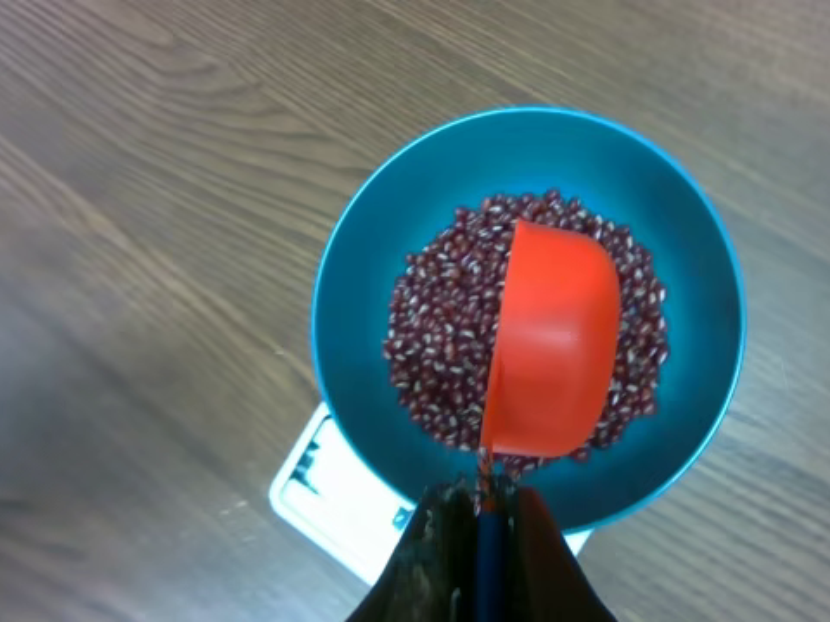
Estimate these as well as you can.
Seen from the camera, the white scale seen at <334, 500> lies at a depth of 30 cm.
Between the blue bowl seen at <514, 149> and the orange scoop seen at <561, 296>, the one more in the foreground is the orange scoop.
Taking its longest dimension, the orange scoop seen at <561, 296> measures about 6 cm.
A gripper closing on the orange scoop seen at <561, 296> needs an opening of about 3 cm.
